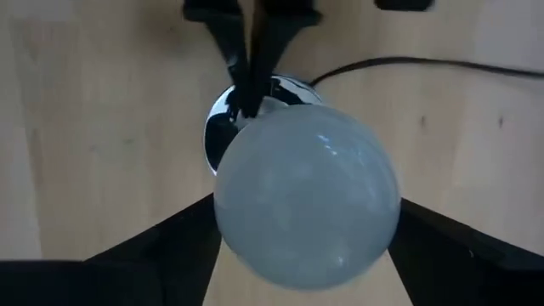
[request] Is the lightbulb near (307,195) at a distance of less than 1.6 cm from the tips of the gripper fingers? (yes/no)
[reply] No
